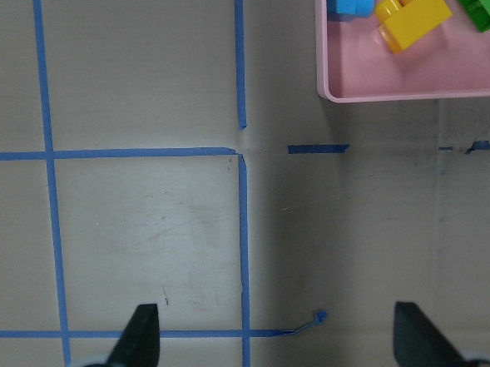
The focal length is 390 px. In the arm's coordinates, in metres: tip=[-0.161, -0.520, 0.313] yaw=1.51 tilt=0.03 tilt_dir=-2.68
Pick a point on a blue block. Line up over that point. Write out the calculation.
Blue block: pixel (348, 2)
Going straight down, the gripper lands at: (264, 193)
Error right in the image ~ 0.094 m
Error up in the image ~ 0.210 m
Image right, in the arm's axes = (cos(yaw), sin(yaw)) = (cos(1.51), sin(1.51)) = (0.061, 0.998)
Image up, in the arm's axes = (-sin(yaw), cos(yaw)) = (-0.998, 0.061)
Move = error right * image right + error up * image up = 0.094 * (0.061, 0.998) + 0.210 * (-0.998, 0.061) = (-0.204, 0.107) m
New position = tip + move = (-0.161, -0.520) + (-0.204, 0.107) = (-0.365, -0.413) m
Distance to move = sqrt((-0.204)**2 + 0.107**2) = 0.230 m
Lined up before moving (within 0.02 m)? 0.230 >= 0.02, so no
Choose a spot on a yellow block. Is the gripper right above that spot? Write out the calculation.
Yellow block: pixel (406, 23)
Going straight down, the gripper lands at: (264, 193)
Error right in the image ~ 0.156 m
Error up in the image ~ 0.187 m
Image right, in the arm's axes = (cos(yaw), sin(yaw)) = (cos(1.51), sin(1.51)) = (0.061, 0.998)
Image up, in the arm's axes = (-sin(yaw), cos(yaw)) = (-0.998, 0.061)
Move = error right * image right + error up * image up = 0.156 * (0.061, 0.998) + 0.187 * (-0.998, 0.061) = (-0.177, 0.167) m
New position = tip + move = (-0.161, -0.520) + (-0.177, 0.167) = (-0.338, -0.353) m
Distance to move = sqrt((-0.177)**2 + 0.167**2) = 0.243 m
Lined up (within 0.02 m)? 0.243 >= 0.02, so no
